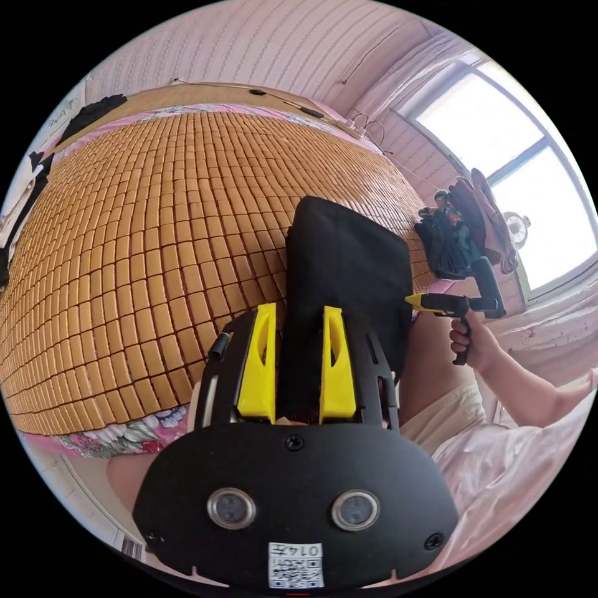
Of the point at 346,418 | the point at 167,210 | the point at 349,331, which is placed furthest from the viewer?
the point at 167,210

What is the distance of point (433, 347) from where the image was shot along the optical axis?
0.317 metres

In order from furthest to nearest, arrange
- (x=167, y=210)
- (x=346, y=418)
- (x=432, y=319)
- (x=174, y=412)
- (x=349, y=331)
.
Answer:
(x=432, y=319) > (x=167, y=210) > (x=174, y=412) > (x=349, y=331) > (x=346, y=418)

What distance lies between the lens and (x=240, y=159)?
11.91 inches

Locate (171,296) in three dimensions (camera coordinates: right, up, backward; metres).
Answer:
(-0.159, 0.011, -0.179)

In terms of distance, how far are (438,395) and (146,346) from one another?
0.462 metres

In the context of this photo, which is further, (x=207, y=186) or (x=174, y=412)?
(x=207, y=186)

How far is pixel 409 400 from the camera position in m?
0.296

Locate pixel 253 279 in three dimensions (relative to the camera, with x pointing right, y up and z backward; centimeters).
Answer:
(-6.6, 3.5, -23.3)

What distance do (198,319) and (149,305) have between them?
2.63 inches

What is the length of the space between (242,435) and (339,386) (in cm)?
4.3

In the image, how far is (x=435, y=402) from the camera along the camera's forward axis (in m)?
0.238

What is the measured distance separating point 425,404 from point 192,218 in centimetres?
51.8

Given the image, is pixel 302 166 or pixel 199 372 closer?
pixel 199 372

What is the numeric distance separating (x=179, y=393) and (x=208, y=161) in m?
0.425

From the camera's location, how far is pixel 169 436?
0.466 ft

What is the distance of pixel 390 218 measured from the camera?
18.67 inches

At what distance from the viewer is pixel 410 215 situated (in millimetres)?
584

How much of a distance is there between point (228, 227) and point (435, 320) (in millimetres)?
488

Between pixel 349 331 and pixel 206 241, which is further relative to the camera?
pixel 206 241

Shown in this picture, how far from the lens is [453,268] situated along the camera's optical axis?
44.7 centimetres

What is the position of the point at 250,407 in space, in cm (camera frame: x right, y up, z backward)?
(-2.0, -4.0, -6.0)

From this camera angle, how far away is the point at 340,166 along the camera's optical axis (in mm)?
470
